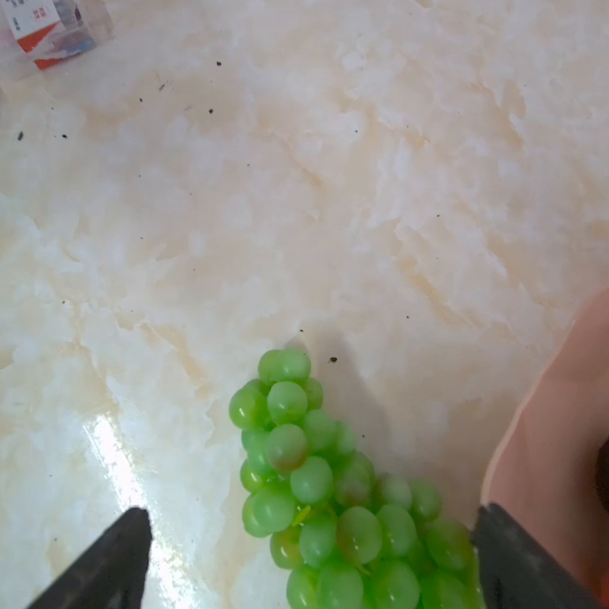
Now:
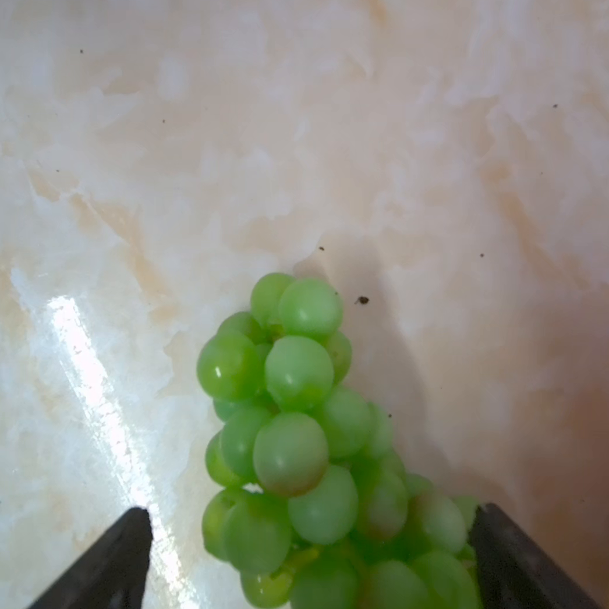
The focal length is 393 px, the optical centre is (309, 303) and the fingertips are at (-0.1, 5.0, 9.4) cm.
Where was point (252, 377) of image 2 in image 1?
[262, 413]
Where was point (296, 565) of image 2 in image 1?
[299, 520]
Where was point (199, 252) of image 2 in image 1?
[224, 346]
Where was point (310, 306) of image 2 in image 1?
[290, 363]
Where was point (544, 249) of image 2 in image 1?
[448, 306]
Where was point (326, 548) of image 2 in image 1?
[314, 505]
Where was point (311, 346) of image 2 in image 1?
[293, 386]
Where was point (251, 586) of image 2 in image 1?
[277, 553]
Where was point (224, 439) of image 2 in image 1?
[250, 460]
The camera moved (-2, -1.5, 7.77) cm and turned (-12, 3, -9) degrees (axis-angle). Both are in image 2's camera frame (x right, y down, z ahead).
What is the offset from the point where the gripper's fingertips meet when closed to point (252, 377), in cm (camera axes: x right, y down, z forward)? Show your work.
In image 1: (262, 413)
Lens distortion: small, but non-square pixels can throw off triangulation
Depth ≈ 10.8 cm
Right of the camera = (x - centre x) * depth / focal length = (252 - 309) * 10.8 / 393 = -1.6 cm
Down from the camera = (y - centre y) * depth / focal length = (377 - 303) * 10.8 / 393 = 2.0 cm
Offset = (right, down, depth) - fingertips = (-1.6, 2.0, 10.8) - (-0.1, 5.0, 9.4) = (-1.5, -3.0, 1.4) cm
Between the fingers? no
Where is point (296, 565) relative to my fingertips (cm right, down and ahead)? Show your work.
In image 1: (299, 520)
Lens distortion: small
Corrected for the turn = (299, 520) rotated by (12, -3, 9) degrees = (255, 418)
Disparity in y = 418 - 565 = -147 px
Pixels from centre = 418 - 303 = 115 px
Depth = (focal length * move down - pixels from centre * move ahead) / disparity = (393 * (-1.5) - 115 * 7.77) / (-147) = (-589.5 - 893.55) / (-147) = -1483.05 / (-147) = 10.1 cm
Right of the camera ≈ -0.3 cm
Down from the camera ≈ 6.3 cm
Offset = (right, down, depth) - fingertips = (-0.3, 6.3, 10.1) - (-0.1, 5.0, 9.4) = (-0.2, 1.3, 0.7) cm
Between the fingers? maybe
